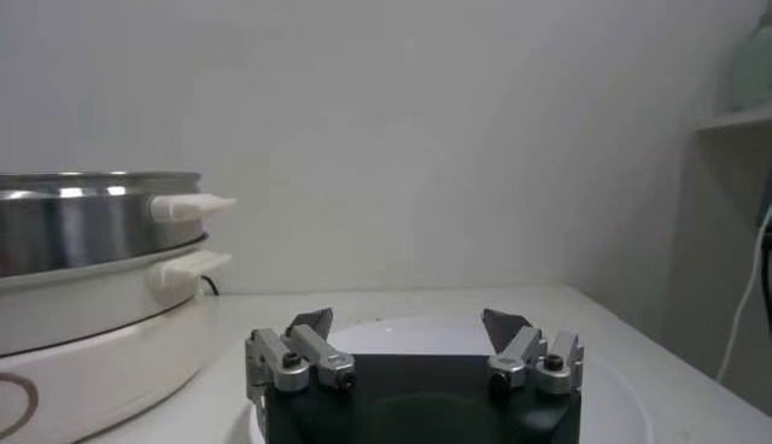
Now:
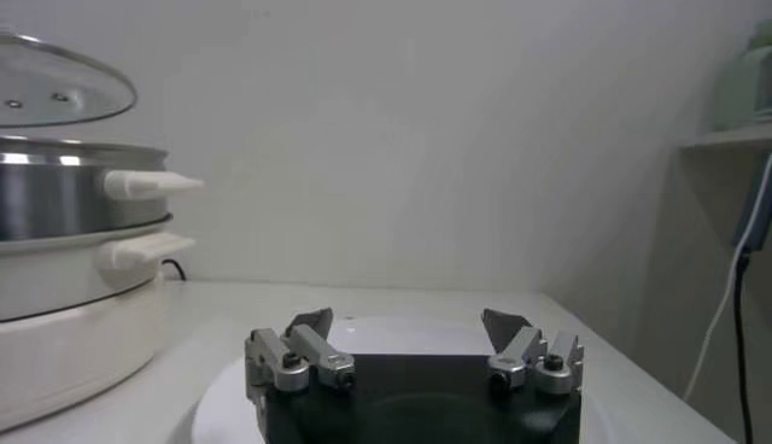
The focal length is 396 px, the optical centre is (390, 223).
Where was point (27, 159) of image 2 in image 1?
[80, 192]
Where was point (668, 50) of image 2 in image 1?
[676, 34]
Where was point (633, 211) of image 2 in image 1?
[652, 198]
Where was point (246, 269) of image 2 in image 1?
[274, 280]
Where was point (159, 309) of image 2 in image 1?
[201, 323]
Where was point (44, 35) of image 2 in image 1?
[72, 71]
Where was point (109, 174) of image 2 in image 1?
[154, 200]
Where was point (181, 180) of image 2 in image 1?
[217, 200]
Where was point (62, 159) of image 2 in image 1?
[110, 190]
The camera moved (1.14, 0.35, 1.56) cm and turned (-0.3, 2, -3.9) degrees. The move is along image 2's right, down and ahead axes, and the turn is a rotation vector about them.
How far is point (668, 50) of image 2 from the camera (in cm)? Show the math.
In image 1: (676, 34)
Lens distortion: small
Corrected for the turn = (676, 34) rotated by (0.3, -2, 3.9) degrees = (668, 55)
Parallax in y = 55 - 50 = 5 px, too small to triangulate
Depth: about 63.8 cm
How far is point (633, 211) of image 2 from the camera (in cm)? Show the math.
In image 1: (652, 198)
Lens distortion: small
Corrected for the turn = (652, 198) rotated by (0.3, -2, 3.9) degrees = (634, 214)
Parallax in y = 214 - 211 = 3 px, too small to triangulate
Depth: about 68.1 cm
